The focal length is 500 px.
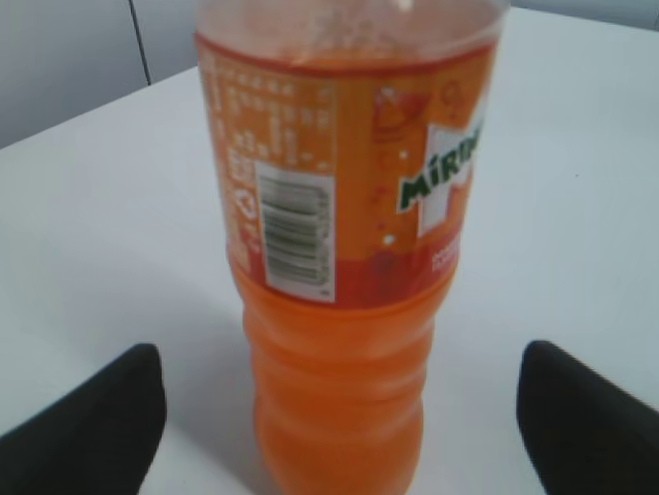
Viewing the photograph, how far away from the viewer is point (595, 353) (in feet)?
0.732

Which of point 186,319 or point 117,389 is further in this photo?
point 186,319

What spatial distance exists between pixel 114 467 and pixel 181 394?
0.116 metres

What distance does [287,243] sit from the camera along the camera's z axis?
0.334ft

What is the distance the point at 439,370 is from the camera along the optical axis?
0.217 metres

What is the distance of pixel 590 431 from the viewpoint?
0.090 m

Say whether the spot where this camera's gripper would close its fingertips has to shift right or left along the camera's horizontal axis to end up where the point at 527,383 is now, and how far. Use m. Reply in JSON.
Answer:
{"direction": "right", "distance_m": 0.042}

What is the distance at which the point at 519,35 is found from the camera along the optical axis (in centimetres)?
55.2

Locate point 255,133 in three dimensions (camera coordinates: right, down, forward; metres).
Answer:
(-0.013, -0.017, 0.091)

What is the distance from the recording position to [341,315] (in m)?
0.111

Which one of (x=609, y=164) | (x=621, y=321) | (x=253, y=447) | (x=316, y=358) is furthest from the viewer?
(x=609, y=164)

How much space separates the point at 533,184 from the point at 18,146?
1.196 ft

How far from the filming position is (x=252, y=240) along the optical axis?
0.107m

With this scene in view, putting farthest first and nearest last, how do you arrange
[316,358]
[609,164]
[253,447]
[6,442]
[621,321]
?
[609,164]
[621,321]
[253,447]
[316,358]
[6,442]

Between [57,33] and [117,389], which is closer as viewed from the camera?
[117,389]

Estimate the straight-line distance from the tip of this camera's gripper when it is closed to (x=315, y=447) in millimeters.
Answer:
41

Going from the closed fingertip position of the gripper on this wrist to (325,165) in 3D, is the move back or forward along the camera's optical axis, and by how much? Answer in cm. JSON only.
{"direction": "back", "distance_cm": 3.0}

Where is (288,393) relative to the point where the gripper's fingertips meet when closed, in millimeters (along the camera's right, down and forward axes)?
(-14, 9, 20)

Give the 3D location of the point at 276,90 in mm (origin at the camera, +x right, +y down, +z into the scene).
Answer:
(-9, -23, 84)

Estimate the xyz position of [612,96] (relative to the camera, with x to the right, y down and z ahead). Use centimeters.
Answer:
(23.9, -11.3, 43.3)

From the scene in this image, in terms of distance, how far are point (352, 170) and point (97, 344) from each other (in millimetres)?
187

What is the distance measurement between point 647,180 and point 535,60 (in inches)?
8.31

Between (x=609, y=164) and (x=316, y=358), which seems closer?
(x=316, y=358)

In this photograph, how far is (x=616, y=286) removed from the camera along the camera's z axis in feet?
0.844

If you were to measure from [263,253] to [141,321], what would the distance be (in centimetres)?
15.7

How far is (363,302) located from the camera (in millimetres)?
109

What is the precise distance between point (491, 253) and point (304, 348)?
0.182 meters
